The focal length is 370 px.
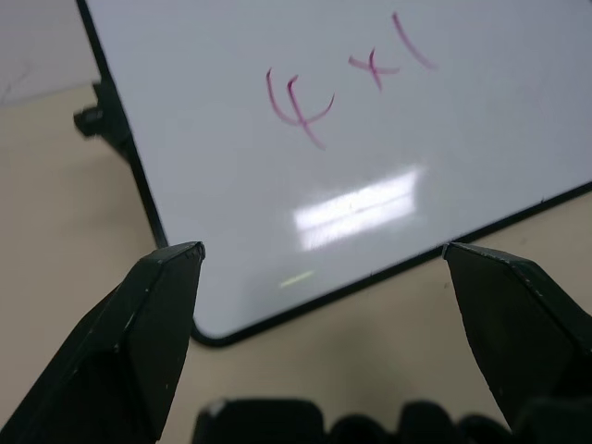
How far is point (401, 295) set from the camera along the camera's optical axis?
0.146 metres

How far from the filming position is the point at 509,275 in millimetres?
76

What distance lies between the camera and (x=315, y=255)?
5.92 inches

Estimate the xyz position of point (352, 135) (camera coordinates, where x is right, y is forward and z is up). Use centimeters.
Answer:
(2.6, 16.5, 4.0)

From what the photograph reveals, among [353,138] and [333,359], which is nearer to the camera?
[333,359]

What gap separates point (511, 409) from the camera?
7.5 centimetres

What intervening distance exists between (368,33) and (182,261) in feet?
0.496

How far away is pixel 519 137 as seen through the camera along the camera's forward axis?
0.174m

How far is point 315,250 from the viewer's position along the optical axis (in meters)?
0.151

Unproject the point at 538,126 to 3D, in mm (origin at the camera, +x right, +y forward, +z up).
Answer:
(119, 177, 48)

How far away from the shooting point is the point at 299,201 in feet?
0.509

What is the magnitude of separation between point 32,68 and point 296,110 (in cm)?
25.0

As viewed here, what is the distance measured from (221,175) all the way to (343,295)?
7.1cm

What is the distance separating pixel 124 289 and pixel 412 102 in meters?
0.153

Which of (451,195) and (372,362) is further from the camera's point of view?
(451,195)

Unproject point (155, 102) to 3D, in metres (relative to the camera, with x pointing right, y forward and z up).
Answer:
(-0.061, 0.157, 0.053)

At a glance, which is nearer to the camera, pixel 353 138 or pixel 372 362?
pixel 372 362

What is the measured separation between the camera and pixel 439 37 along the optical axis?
0.182 meters

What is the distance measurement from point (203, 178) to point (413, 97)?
0.343 ft

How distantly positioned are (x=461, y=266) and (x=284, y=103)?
106 mm

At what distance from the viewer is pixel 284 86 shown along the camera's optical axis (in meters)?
0.166
